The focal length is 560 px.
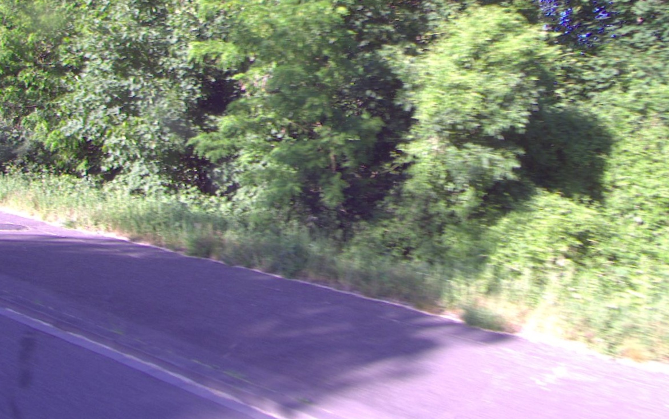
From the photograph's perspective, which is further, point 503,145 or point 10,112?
point 10,112

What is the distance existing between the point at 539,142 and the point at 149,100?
763 centimetres

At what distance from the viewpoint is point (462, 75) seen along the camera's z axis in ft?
26.0

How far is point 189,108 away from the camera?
449 inches

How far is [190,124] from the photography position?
12104 millimetres

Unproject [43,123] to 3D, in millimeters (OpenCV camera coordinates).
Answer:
(-7585, -2145, 14074)

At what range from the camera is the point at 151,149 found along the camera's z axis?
445 inches

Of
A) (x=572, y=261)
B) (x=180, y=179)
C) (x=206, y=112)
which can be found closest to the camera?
(x=572, y=261)

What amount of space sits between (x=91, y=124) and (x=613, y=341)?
9.88 m

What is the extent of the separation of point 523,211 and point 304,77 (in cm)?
363

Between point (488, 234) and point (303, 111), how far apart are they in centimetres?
312

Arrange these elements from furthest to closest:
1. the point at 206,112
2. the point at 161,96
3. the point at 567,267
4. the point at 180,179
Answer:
1. the point at 206,112
2. the point at 180,179
3. the point at 161,96
4. the point at 567,267

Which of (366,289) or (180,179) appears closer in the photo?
(366,289)

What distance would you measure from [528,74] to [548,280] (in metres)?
2.81

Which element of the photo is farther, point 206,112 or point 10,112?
point 10,112

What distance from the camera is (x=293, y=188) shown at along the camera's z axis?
28.3 ft

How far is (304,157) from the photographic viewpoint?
28.7ft

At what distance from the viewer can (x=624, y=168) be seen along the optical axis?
9.95 metres

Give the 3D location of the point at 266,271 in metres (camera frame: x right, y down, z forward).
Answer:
(-0.99, 0.85, 8.08)

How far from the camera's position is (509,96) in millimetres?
7872

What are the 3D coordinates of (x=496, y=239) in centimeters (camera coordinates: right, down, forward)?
(213, 37, 774)

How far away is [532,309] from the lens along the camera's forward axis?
6.69 meters

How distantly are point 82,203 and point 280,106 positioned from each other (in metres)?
5.24
